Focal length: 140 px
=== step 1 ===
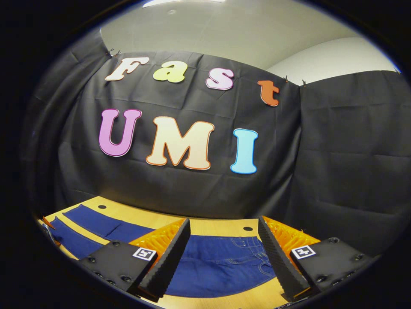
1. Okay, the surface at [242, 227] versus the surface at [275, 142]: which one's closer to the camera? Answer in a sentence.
Of the surface at [242, 227] and the surface at [275, 142], the camera is closer to the surface at [242, 227].
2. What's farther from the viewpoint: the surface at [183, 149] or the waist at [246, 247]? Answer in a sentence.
Between the surface at [183, 149] and the waist at [246, 247], the one lying at greater depth is the surface at [183, 149].
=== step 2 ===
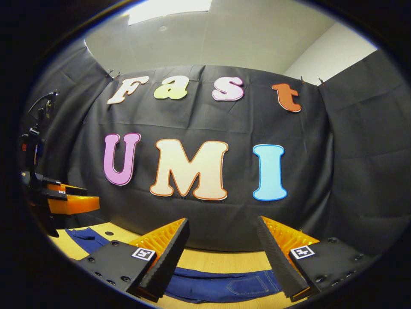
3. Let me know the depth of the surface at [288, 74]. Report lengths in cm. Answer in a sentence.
From the viewpoint of this photo, the surface at [288, 74] is 162.7 cm away.
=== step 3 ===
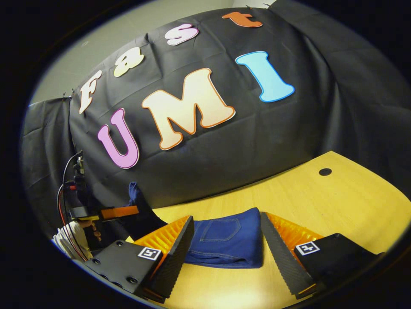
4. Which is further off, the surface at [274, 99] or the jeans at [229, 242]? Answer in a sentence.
Between the surface at [274, 99] and the jeans at [229, 242], the greater distance from the camera belongs to the surface at [274, 99].
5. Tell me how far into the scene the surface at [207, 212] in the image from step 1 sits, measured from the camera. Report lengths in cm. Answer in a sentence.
Along the camera's viewing axis, the surface at [207, 212] in the image from step 1 is 78.9 cm out.
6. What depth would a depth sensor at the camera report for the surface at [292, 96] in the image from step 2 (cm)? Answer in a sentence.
The estimated depth of the surface at [292, 96] in the image from step 2 from the camera is 76.2 cm.
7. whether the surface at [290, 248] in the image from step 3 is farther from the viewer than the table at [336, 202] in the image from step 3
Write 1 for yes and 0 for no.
0
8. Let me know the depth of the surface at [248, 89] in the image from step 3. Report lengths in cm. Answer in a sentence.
Measured from the camera, the surface at [248, 89] in the image from step 3 is 48.5 cm away.
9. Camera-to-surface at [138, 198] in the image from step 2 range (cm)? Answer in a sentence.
Along the camera's viewing axis, the surface at [138, 198] in the image from step 2 is 60.9 cm out.
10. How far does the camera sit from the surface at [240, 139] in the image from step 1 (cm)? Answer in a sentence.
The distance from the camera to the surface at [240, 139] in the image from step 1 comes out to 82.9 cm.
